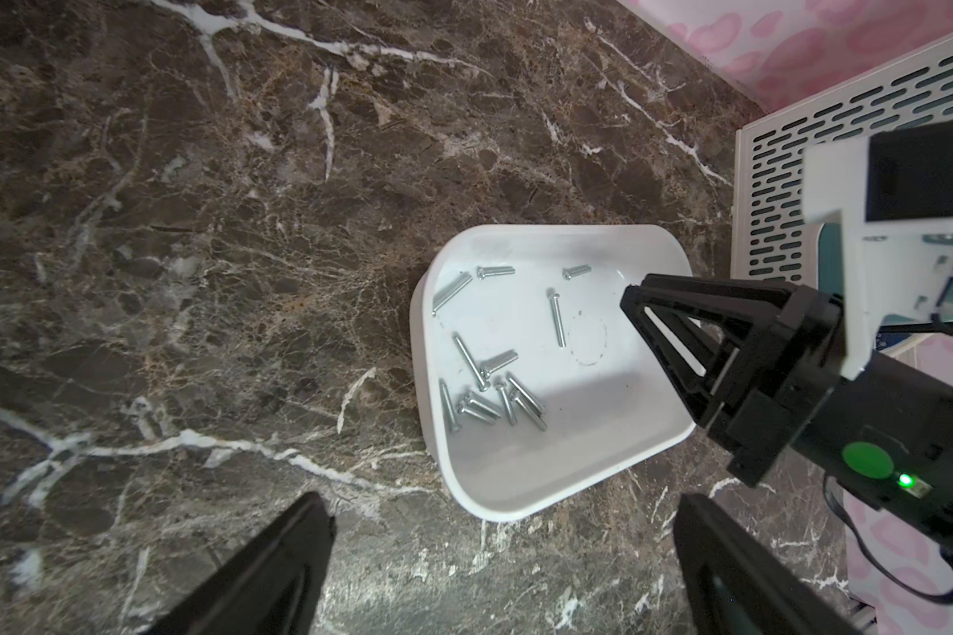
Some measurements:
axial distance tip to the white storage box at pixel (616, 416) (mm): 191
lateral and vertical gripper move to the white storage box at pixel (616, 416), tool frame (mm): right 98 / down 150
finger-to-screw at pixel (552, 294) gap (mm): 229
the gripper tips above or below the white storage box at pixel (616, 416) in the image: below
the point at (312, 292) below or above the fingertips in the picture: above
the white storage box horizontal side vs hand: right
